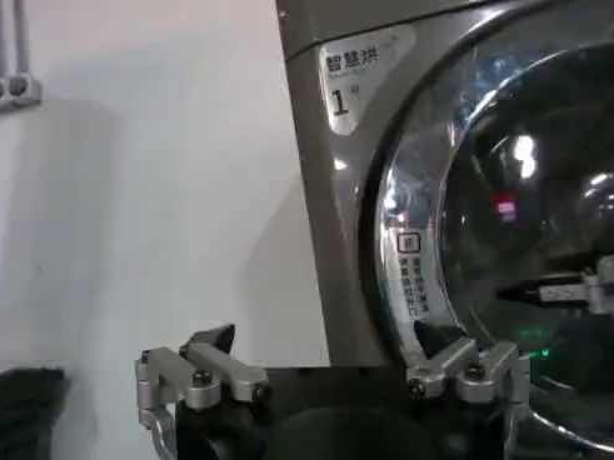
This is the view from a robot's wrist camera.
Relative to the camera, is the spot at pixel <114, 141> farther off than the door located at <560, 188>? Yes
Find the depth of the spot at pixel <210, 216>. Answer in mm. Roughly 1322 mm.
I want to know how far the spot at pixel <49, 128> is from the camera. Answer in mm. Roughly 1443 mm from the viewpoint.
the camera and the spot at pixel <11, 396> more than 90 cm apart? Yes
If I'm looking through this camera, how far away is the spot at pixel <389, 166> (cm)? That's 47.0 cm.
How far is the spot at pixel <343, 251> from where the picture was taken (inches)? Roughly 19.9 in.
